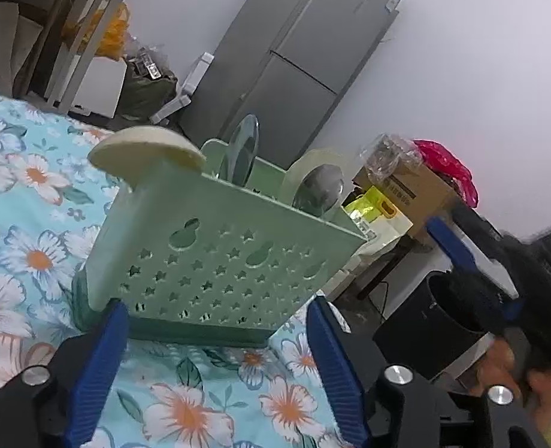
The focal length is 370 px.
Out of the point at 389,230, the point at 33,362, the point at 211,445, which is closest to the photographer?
the point at 33,362

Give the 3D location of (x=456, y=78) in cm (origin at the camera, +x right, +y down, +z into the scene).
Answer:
(104.9, -79.4, 177.7)

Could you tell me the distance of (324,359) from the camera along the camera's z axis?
4.00 inches

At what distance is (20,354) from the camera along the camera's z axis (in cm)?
15.6

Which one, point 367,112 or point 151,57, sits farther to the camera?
point 367,112

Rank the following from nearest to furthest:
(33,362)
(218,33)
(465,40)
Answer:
1. (33,362)
2. (465,40)
3. (218,33)

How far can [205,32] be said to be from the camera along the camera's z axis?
209.8 cm

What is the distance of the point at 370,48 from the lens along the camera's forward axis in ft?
6.901

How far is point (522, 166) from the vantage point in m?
1.485

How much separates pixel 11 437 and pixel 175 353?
0.712 feet

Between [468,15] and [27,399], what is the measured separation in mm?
2439

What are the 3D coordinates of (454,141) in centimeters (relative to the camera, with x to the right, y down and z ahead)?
(96.9, -42.2, 176.3)

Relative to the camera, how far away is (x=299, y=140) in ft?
7.576

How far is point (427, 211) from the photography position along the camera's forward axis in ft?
4.944

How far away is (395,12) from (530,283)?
236.9 centimetres

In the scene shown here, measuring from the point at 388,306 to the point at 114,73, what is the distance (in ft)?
6.022

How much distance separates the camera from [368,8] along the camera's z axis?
73.43 inches

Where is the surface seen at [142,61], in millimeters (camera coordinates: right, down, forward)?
(-712, -904, 1793)

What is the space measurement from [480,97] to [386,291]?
3.778 feet

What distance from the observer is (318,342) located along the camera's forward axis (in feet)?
0.353

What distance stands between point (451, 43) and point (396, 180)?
3.328ft

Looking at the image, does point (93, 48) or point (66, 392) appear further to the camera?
point (93, 48)
